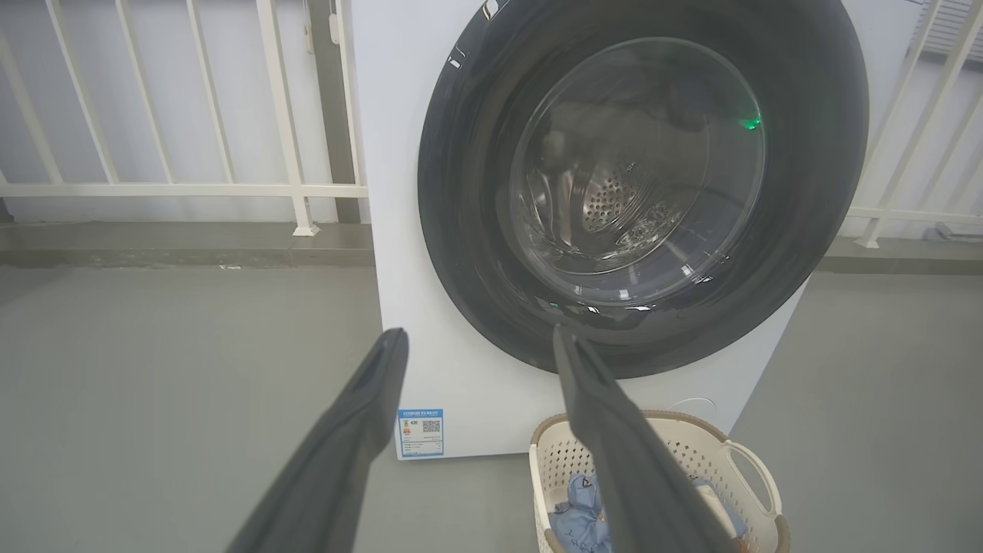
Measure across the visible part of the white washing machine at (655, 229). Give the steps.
True span ≈ 53.5 cm
Edge pixels: (373, 229), (837, 229)
Span in the image = 837 − 373 = 464 px
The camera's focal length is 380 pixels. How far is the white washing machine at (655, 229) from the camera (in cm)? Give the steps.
Depth = focal length × true span / span in the image = 380 × 53.5 / 464 = 43.8 cm
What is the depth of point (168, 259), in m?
1.176
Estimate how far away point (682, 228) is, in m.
0.499
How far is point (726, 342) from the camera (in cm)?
49.6
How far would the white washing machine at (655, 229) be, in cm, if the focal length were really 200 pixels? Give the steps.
Depth = focal length × true span / span in the image = 200 × 53.5 / 464 = 23.1 cm
